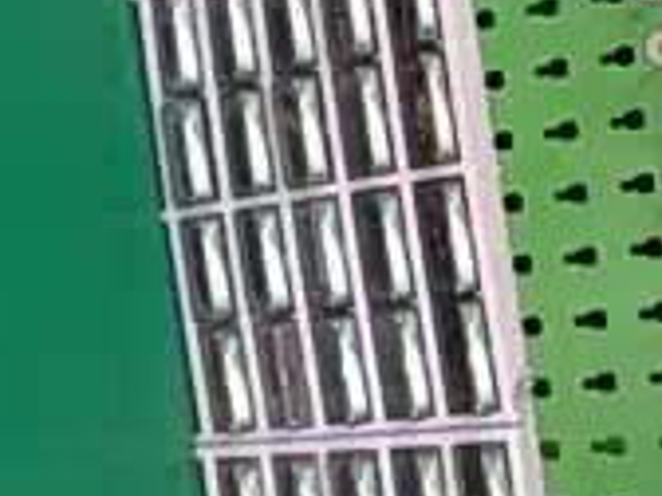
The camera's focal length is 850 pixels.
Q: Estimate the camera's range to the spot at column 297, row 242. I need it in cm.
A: 57.7 cm
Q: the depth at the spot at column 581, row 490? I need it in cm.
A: 68.7 cm
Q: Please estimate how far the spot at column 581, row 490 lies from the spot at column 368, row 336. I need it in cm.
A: 25.0 cm
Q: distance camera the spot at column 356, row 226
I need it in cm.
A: 56.4 cm
